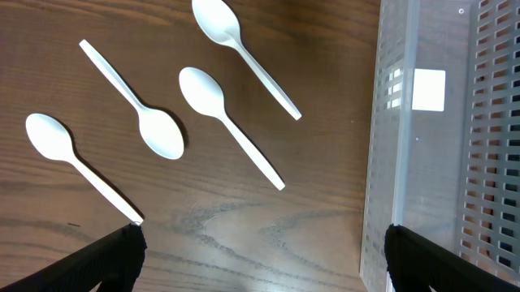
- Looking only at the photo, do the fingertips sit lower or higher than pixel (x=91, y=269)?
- higher
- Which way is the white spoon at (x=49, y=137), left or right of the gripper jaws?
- left
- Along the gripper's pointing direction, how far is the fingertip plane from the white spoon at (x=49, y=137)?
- 18.7 centimetres
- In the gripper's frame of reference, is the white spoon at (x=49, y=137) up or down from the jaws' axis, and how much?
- 4.4 centimetres down
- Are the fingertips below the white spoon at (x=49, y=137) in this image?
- yes
